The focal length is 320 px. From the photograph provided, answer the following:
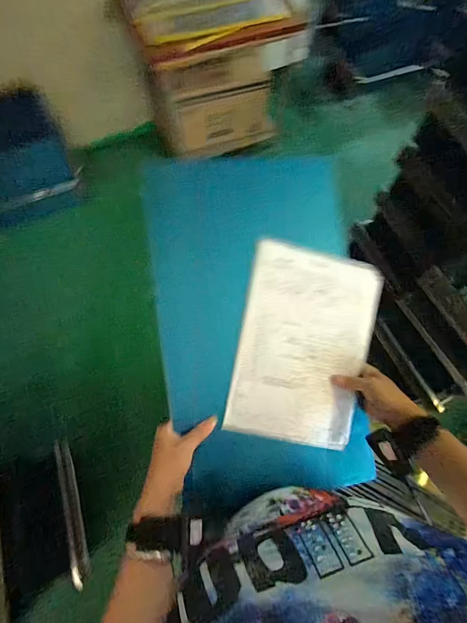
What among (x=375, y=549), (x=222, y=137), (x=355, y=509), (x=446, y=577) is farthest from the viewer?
(x=222, y=137)

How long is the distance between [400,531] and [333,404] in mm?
290

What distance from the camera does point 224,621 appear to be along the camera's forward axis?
0.222 m

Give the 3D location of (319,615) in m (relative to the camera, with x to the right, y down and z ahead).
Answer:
(0.057, 0.201, 0.213)

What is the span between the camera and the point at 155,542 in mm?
398

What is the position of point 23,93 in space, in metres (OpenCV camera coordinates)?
(-0.900, -0.934, 1.381)

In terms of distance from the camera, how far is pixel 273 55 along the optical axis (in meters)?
1.503

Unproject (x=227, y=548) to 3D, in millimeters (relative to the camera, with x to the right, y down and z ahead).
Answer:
(-5, 197, 268)

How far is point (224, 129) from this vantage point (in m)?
1.738

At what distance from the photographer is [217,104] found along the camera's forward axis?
1.651 metres

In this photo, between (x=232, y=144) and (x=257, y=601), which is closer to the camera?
(x=257, y=601)

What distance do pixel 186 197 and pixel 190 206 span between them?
10.8cm

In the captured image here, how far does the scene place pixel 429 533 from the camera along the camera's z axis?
0.251 m

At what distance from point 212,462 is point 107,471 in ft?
2.557

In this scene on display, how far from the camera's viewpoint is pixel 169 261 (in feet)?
5.163

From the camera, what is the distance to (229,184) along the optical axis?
6.012 ft

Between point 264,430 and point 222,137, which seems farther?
point 222,137

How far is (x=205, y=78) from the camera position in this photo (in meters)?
1.564

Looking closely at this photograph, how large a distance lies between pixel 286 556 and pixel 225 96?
6.155 feet

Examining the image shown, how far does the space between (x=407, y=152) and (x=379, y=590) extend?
50.86 inches

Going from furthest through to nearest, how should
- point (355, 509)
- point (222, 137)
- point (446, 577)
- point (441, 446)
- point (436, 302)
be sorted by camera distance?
point (222, 137)
point (436, 302)
point (441, 446)
point (355, 509)
point (446, 577)

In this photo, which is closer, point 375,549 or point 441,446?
point 375,549

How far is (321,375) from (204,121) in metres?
1.632
